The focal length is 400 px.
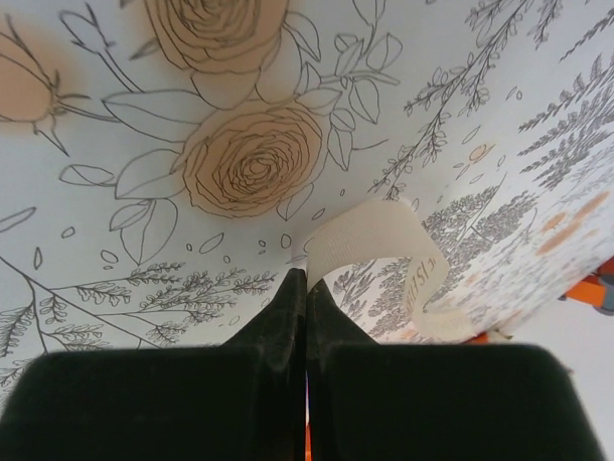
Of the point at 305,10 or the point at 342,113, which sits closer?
the point at 305,10

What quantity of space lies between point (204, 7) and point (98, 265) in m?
0.072

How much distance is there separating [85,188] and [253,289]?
8.0 cm

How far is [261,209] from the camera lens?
11.9 centimetres

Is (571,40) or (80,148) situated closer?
(80,148)

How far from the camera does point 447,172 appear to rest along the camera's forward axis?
0.153 m

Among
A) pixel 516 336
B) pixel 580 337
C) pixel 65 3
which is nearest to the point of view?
pixel 65 3

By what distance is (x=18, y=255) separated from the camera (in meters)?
0.091

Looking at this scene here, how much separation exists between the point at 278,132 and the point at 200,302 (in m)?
0.074

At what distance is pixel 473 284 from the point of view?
30.5 cm

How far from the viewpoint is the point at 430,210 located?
0.172 m

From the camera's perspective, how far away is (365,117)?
0.358ft

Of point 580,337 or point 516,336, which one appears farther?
point 516,336

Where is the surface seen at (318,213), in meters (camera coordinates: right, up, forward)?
(0.004, 0.006, 0.134)

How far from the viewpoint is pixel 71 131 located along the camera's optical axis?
75mm

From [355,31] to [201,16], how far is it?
35mm

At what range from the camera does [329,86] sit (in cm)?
9.5

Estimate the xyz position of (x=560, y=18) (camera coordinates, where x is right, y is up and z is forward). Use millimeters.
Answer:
(74, 62, 115)

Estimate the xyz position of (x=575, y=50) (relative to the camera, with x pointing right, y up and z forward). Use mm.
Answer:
(89, 60, 130)

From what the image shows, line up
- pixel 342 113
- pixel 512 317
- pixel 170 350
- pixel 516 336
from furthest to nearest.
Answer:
pixel 516 336
pixel 512 317
pixel 342 113
pixel 170 350

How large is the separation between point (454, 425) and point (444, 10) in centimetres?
9.5

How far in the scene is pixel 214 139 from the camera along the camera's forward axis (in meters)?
0.092

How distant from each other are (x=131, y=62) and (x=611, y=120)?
0.697ft
